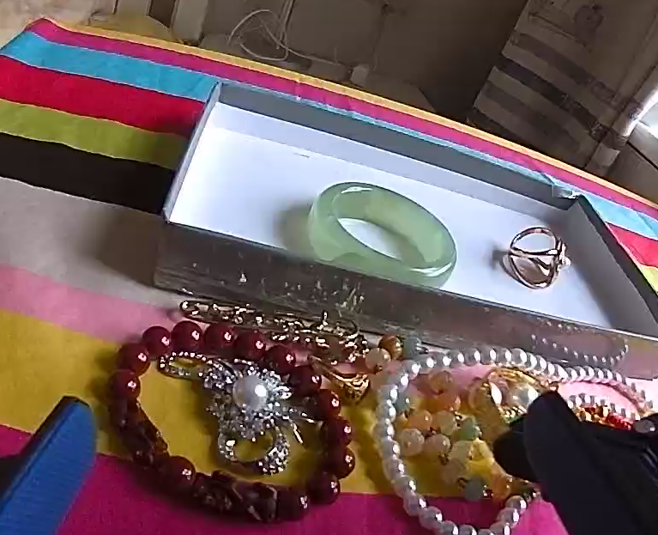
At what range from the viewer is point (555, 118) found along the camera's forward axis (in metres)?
0.907

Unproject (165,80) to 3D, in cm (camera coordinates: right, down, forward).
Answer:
(-12.7, -14.6, 38.2)

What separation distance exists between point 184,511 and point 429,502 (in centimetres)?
8.3

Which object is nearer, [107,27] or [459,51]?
[107,27]

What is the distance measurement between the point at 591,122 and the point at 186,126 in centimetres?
79.6

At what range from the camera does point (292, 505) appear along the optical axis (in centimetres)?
14.6

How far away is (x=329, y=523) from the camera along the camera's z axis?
152 millimetres

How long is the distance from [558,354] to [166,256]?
19.0 cm

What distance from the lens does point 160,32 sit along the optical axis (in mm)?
961

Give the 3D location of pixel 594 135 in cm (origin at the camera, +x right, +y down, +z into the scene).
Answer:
(43.1, -21.0, 76.0)

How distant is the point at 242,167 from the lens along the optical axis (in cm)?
30.3

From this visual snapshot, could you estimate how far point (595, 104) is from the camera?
0.847m

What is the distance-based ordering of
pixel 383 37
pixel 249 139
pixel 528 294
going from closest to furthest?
pixel 528 294, pixel 249 139, pixel 383 37

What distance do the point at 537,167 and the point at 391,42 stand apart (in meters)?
0.765

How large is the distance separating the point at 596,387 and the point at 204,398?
20.1 centimetres

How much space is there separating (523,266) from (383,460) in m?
0.191

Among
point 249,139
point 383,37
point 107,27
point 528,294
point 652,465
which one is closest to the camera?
point 652,465

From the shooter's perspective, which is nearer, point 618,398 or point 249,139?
point 618,398

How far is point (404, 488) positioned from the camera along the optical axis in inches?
6.50

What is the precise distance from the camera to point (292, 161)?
0.331m

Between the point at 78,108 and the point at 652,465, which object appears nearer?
the point at 652,465

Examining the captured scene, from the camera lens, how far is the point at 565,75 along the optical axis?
2.873 feet

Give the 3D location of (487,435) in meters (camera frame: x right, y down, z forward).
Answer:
(0.063, 0.066, 0.195)
